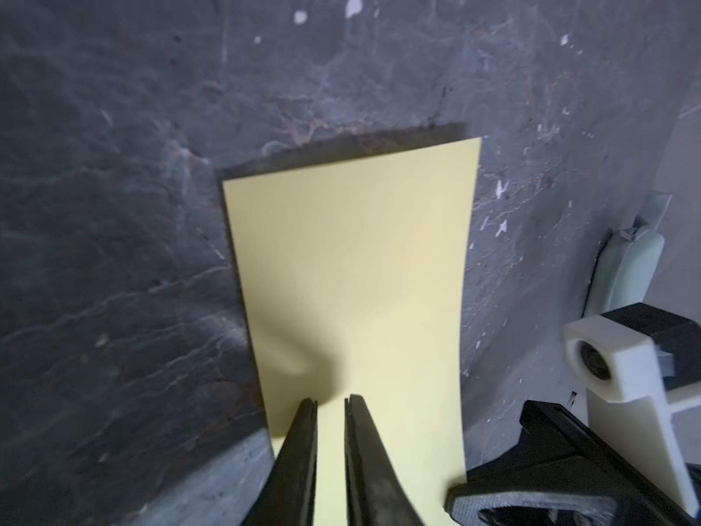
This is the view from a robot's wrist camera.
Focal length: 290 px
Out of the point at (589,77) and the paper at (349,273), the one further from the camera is the point at (589,77).
